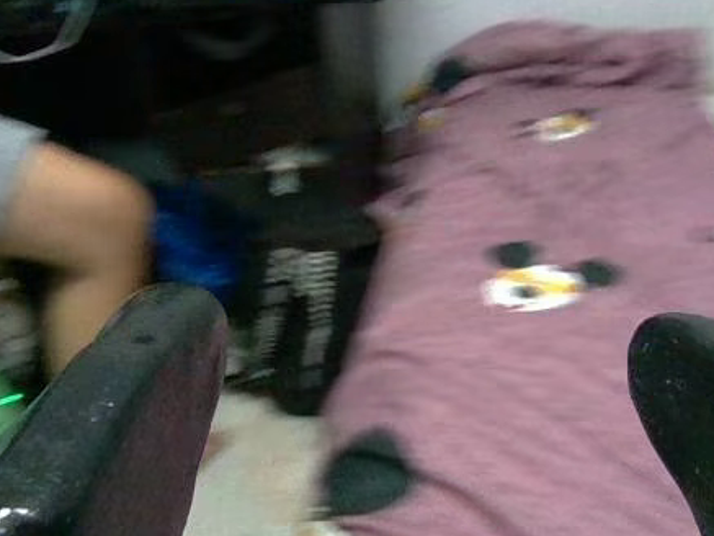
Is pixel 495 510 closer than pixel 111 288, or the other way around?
pixel 495 510

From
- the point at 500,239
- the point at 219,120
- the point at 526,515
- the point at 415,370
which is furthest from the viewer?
the point at 219,120

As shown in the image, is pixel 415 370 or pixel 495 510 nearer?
pixel 495 510

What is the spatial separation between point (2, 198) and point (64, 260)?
10.2 centimetres

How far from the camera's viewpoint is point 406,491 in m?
0.442

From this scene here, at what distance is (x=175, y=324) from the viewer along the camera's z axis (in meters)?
0.084

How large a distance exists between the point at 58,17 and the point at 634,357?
3.691ft

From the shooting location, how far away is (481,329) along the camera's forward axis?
1.979ft

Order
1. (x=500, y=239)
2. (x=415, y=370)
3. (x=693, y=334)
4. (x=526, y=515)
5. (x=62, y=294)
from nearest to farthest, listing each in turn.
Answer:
(x=693, y=334) < (x=526, y=515) < (x=415, y=370) < (x=500, y=239) < (x=62, y=294)

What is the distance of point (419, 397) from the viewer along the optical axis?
0.524 metres

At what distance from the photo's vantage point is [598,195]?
2.680 ft

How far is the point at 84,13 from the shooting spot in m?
0.976

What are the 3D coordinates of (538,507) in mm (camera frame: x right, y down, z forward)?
(114, 151, 408)

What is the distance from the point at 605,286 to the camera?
64.2cm

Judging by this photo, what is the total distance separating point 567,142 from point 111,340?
38.49 inches

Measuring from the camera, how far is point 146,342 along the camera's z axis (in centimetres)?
7.8

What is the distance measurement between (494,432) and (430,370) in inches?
3.77

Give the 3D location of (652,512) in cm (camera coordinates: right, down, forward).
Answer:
(18.2, 15.0, 39.2)

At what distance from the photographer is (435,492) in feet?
1.423

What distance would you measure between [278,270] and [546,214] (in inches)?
18.67

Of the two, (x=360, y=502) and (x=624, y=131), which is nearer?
(x=360, y=502)

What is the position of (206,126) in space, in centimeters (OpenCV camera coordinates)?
(-23.8, -22.5, 108.4)

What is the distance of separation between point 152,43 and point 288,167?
271 millimetres
